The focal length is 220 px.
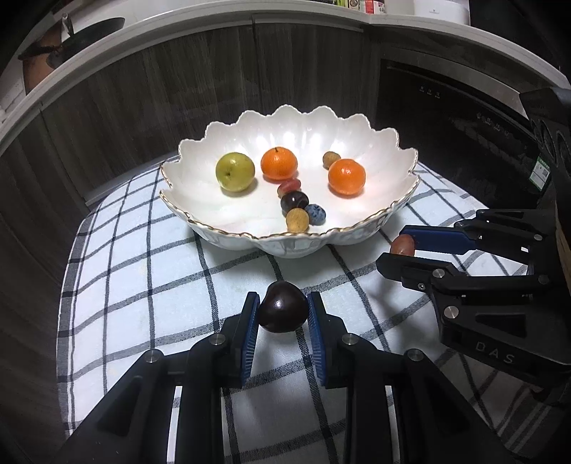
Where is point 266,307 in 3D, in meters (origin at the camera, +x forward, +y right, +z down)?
(0.108, -0.008, 0.033)

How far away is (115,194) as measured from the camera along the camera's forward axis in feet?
1.000

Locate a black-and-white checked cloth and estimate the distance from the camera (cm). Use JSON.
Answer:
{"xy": [142, 278], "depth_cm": 19.2}

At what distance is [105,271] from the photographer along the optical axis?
197mm

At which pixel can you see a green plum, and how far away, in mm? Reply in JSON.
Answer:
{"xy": [235, 171], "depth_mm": 236}

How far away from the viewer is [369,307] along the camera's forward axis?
164mm

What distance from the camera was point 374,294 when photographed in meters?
0.171

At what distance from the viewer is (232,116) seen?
51.2cm

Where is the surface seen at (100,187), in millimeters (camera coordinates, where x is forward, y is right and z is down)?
(453, -524, -159)

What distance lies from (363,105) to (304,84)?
0.257m

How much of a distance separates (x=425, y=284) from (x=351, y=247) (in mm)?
109

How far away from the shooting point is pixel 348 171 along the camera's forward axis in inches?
8.95

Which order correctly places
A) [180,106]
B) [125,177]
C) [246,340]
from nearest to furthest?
[246,340]
[180,106]
[125,177]

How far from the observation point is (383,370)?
0.063 m

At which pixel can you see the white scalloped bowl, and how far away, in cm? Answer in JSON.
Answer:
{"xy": [357, 236], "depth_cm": 15.4}

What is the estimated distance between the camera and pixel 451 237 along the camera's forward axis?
0.377ft

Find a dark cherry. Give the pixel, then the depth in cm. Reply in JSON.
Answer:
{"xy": [283, 311], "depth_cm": 10.6}

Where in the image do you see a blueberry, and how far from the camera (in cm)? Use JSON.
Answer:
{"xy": [316, 214], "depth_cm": 21.0}

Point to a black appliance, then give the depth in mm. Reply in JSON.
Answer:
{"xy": [446, 118], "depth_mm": 393}

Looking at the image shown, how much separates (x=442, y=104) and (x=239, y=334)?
2.198ft

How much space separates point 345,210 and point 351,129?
0.480 feet

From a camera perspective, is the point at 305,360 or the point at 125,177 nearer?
the point at 305,360

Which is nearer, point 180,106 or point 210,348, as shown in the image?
point 210,348
